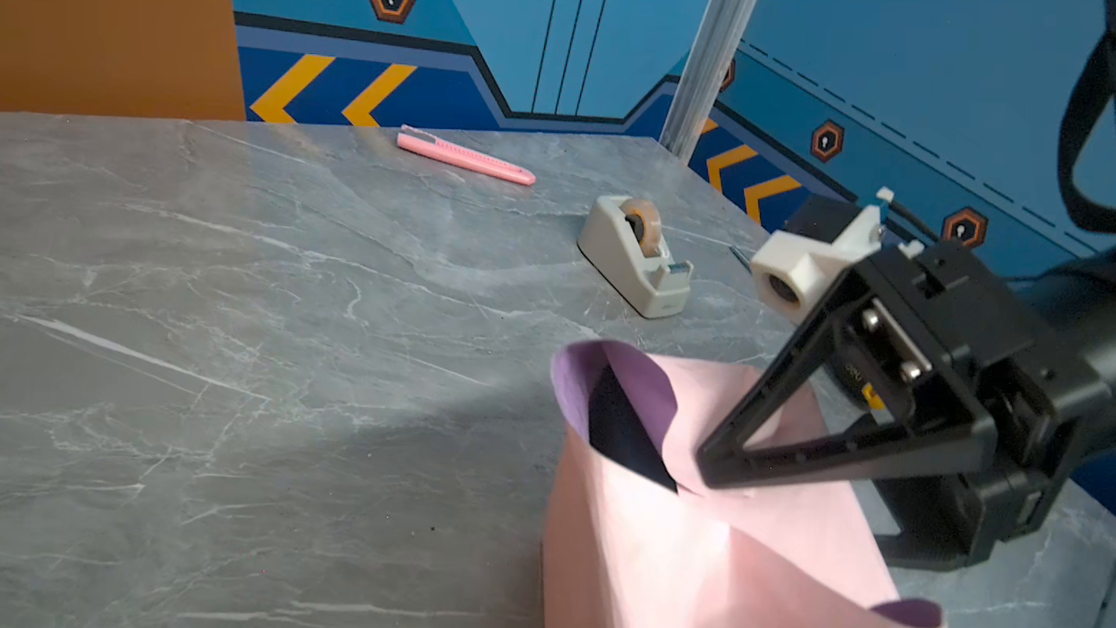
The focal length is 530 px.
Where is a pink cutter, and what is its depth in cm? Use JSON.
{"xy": [414, 140], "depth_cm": 53.2}
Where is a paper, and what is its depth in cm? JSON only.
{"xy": [701, 586], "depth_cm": 14.8}
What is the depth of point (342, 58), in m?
0.52
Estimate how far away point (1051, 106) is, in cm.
52.0
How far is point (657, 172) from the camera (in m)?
0.71
